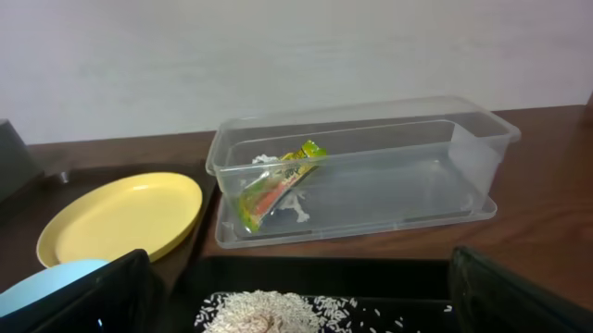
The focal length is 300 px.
What lateral offset separates the snack wrapper seen at x=264, y=192 from the gripper's fingertips?
A. 1.3 inches to the right B. 1.3 inches to the left
B.
how far ahead of the gripper tips is the plate seen at x=136, y=213 along its axis
A. 10.3 inches B. 18.0 inches
A.
Horizontal alignment with the light blue bowl seen at x=54, y=277 requires moving which way, left or right?
A. right B. left
B.
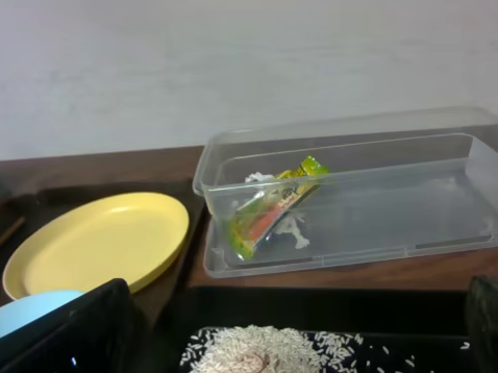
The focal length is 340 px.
What lateral offset separates the plate seen at x=115, y=239 from the gripper's fingertips?
A. 8.3 inches to the left B. 8.3 inches to the right
A.
how far ahead of the gripper tips is the plate seen at x=115, y=239 along its axis
A. 7.0 inches B. 10.3 inches
B.
Horizontal alignment with the snack wrapper seen at x=258, y=215 requires moving which way, left or right?
A. left B. right
A.
